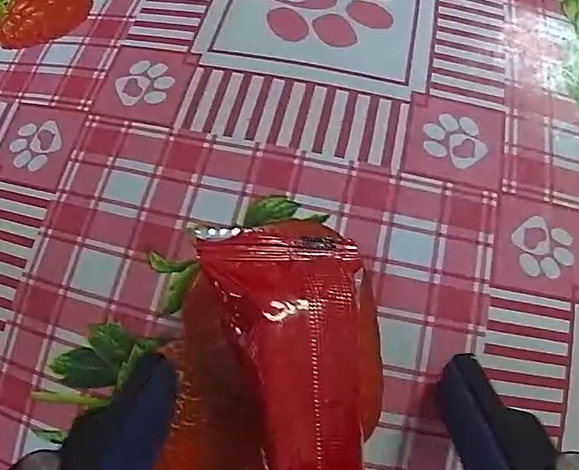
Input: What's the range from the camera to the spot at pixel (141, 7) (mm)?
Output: 169 mm
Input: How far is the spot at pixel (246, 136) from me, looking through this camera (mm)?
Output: 147 mm
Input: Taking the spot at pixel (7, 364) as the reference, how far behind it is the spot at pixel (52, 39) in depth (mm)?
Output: 42 mm
